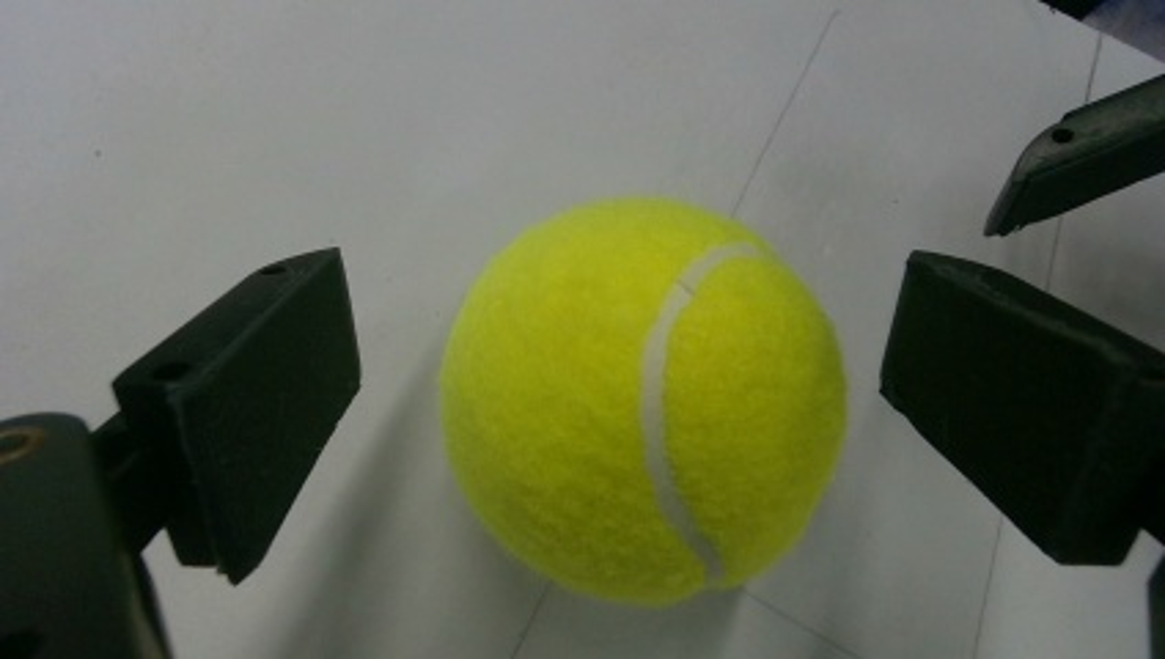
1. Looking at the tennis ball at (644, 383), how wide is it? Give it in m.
Approximately 0.06 metres
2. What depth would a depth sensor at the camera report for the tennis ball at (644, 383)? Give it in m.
Approximately 0.07 metres
